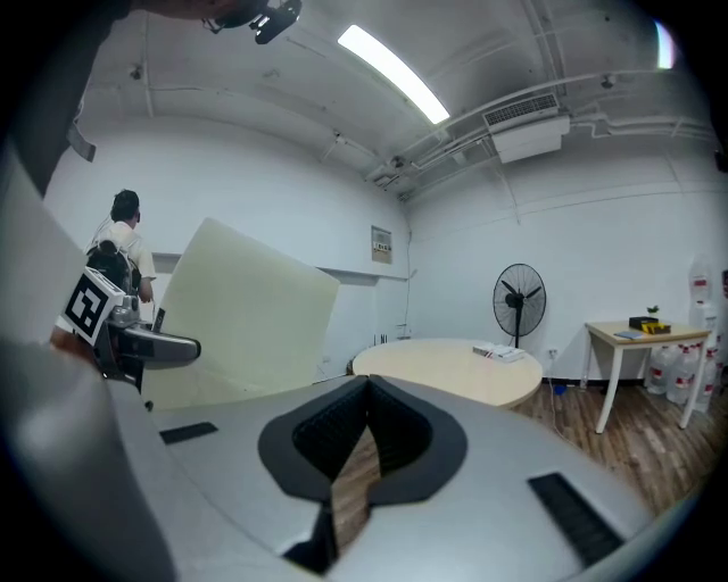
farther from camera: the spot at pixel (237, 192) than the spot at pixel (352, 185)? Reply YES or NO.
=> NO
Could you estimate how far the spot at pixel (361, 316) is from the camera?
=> Roughly 2.41 m
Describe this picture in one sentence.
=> A wide-angle view past a gripper's black jaws shows a white-walled room with a rounded table, a large pale panel, a standing fan, a small side table with bottles near it, and a person at the left.
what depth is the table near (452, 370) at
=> Roughly 0.71 m
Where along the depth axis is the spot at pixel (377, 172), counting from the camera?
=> Roughly 2.24 m
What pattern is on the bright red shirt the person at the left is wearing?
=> The shirt isn't red; it's whitish.
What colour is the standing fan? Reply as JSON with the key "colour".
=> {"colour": "black"}
